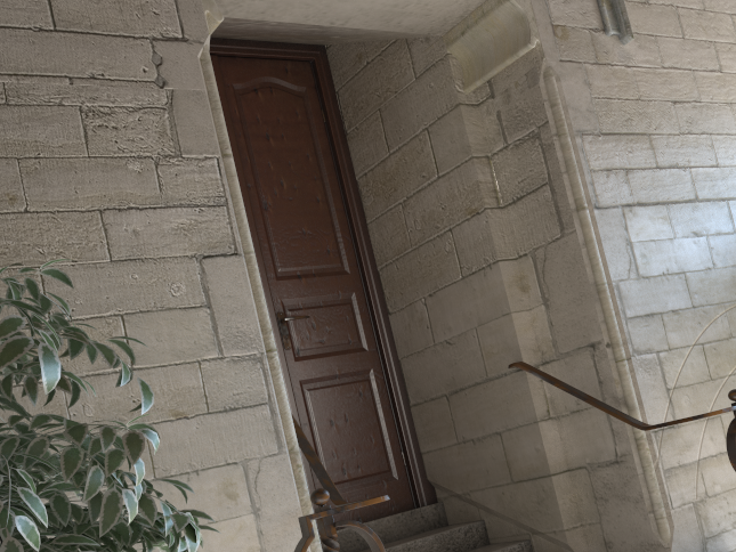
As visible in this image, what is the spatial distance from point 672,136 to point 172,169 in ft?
6.72

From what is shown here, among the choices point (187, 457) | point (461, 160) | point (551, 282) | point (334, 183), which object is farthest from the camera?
point (334, 183)

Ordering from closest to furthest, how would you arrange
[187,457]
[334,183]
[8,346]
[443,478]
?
[8,346] < [187,457] < [443,478] < [334,183]

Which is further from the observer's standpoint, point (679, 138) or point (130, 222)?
point (679, 138)

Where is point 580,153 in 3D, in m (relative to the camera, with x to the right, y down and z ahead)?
(0.75, -0.43, 3.57)

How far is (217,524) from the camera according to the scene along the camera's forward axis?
2.49 m

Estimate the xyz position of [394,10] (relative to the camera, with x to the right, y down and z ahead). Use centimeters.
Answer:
(10, -92, 363)

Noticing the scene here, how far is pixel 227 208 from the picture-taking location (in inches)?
109

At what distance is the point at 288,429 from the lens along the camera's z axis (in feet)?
8.77

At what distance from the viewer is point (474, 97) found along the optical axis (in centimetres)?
392

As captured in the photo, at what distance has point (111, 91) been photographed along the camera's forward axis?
106 inches

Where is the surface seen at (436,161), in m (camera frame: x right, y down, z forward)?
(0.27, -0.45, 4.01)

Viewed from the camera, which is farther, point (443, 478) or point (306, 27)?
point (443, 478)

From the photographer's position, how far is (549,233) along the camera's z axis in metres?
3.64

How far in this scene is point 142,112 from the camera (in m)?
2.72

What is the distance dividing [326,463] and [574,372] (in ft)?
3.61

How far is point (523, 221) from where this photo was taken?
3750 millimetres

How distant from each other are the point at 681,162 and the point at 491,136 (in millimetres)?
741

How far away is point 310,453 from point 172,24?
48.1 inches

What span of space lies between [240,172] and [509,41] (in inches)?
48.2

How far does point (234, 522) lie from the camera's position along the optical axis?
2.51m

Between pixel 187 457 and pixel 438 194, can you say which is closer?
pixel 187 457

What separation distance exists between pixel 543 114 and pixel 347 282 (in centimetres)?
118
